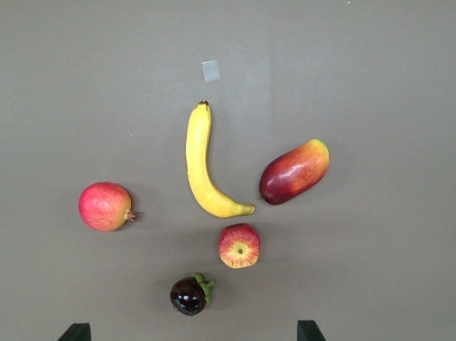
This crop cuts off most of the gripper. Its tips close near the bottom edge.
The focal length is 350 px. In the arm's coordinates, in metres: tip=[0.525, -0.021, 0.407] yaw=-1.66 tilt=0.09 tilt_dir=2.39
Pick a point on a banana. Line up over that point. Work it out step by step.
Banana: at (202, 164)
Going straight down, the gripper lands at: (226, 196)
Gap right in the picture: about -0.035 m
Gap up in the picture: about 0.052 m
Picture right, in the arm's axes = (cos(yaw), sin(yaw)) = (cos(-1.66), sin(-1.66)) = (-0.089, -0.996)
Picture up, in the arm's axes = (-sin(yaw), cos(yaw)) = (0.996, -0.089)
Move = gap right * picture right + gap up * picture up = -0.035 * (-0.089, -0.996) + 0.052 * (0.996, -0.089) = (0.055, 0.030) m
Target = tip + move = (0.525, -0.021) + (0.055, 0.030) = (0.580, 0.009) m
Distance to move = sqrt(0.055^2 + 0.030^2) = 0.063 m
Already lined up (within 0.02 m)? 0.063 >= 0.02, so no
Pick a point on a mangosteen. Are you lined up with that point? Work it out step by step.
Mangosteen: at (190, 295)
Going straight down, the gripper lands at: (226, 196)
Gap right in the picture: about -0.057 m
Gap up in the picture: about -0.149 m
Picture right, in the arm's axes = (cos(yaw), sin(yaw)) = (cos(-1.66), sin(-1.66)) = (-0.089, -0.996)
Picture up, in the arm's axes = (-sin(yaw), cos(yaw)) = (0.996, -0.089)
Move = gap right * picture right + gap up * picture up = -0.057 * (-0.089, -0.996) + (-0.149) * (0.996, -0.089) = (-0.143, 0.070) m
Target = tip + move = (0.525, -0.021) + (-0.143, 0.070) = (0.382, 0.049) m
Distance to move = sqrt((-0.143)^2 + 0.070^2) = 0.159 m
Lined up (within 0.02 m)? 0.159 >= 0.02, so no
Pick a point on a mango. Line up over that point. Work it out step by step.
Mango: at (293, 170)
Going straight down, the gripper lands at: (226, 196)
Gap right in the picture: about 0.099 m
Gap up in the picture: about 0.044 m
Picture right, in the arm's axes = (cos(yaw), sin(yaw)) = (cos(-1.66), sin(-1.66)) = (-0.089, -0.996)
Picture up, in the arm's axes = (-sin(yaw), cos(yaw)) = (0.996, -0.089)
Move = gap right * picture right + gap up * picture up = 0.099 * (-0.089, -0.996) + 0.044 * (0.996, -0.089) = (0.035, -0.103) m
Target = tip + move = (0.525, -0.021) + (0.035, -0.103) = (0.560, -0.124) m
Distance to move = sqrt(0.035^2 + (-0.103)^2) = 0.109 m
Already lined up (within 0.02 m)? 0.109 >= 0.02, so no
